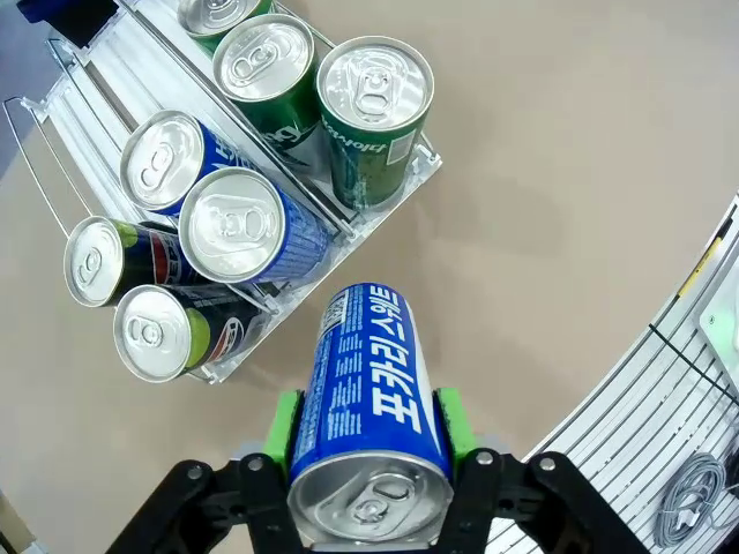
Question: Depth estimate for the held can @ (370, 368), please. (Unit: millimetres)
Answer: 134 millimetres

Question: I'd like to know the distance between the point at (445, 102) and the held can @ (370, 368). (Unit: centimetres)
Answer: 25.2 centimetres

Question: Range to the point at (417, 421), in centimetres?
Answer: 11.5 centimetres

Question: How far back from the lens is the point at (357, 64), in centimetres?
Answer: 16.8 centimetres

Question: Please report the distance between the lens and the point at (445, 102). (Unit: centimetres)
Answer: 30.8 centimetres

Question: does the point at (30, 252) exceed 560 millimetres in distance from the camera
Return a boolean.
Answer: False

